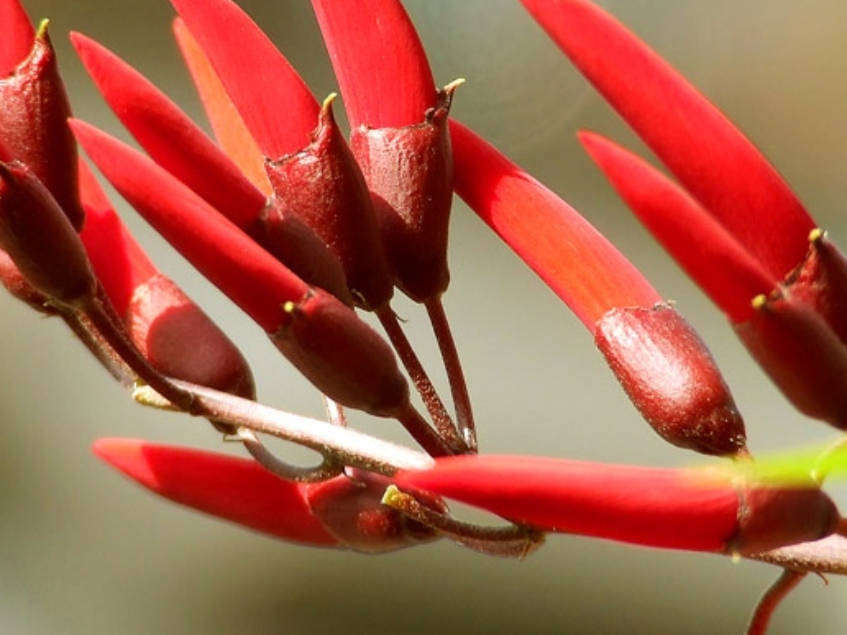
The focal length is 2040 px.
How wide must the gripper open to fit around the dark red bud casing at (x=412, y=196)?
0.7 centimetres
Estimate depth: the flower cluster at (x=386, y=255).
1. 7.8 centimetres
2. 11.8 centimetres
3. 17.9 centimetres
3
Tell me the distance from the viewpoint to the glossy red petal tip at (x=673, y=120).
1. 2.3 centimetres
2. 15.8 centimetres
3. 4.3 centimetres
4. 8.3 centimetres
2
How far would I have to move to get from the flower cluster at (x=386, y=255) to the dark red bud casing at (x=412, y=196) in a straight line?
0.6 centimetres
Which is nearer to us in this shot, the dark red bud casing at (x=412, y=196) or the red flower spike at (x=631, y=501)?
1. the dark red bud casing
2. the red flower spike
2
